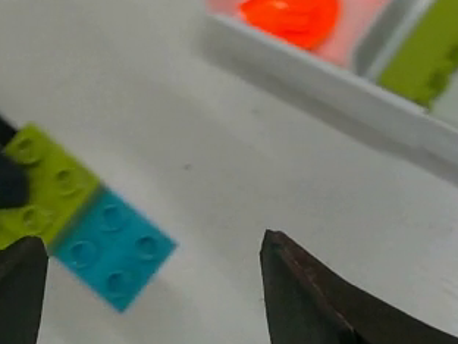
> Find the distance between the lime green brick at (432, 50) and the camera.
26.1 centimetres
> Hey, how wide's the small teal brick at (113, 247)?
3.0 centimetres
